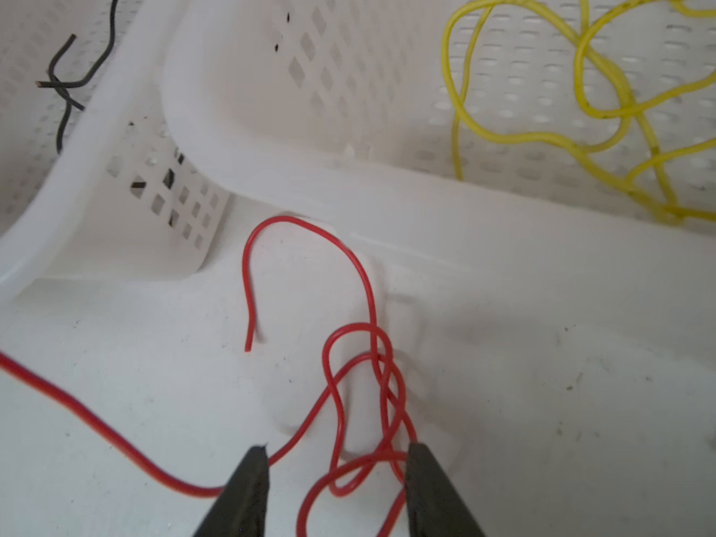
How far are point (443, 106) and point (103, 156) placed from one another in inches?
6.26

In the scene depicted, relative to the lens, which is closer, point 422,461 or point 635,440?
point 422,461

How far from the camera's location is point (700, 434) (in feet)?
0.444

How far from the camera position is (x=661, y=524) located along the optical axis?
130mm

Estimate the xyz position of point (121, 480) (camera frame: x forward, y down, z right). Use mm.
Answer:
(166, 93, -111)

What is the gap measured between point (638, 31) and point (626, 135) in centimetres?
5.9

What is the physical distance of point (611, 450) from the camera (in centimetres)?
13.8

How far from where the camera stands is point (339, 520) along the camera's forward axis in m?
0.146

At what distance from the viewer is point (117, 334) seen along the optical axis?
7.46 inches

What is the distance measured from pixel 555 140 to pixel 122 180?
6.69 inches

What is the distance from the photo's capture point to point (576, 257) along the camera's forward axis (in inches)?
2.35

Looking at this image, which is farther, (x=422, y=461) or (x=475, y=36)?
(x=475, y=36)

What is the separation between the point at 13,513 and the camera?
6.72 inches

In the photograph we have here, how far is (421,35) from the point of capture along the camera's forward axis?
0.627ft

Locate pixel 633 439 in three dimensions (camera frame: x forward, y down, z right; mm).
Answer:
(138, 57, 98)

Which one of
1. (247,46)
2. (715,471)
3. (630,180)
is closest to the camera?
(247,46)

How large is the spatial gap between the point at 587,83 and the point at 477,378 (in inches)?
5.47
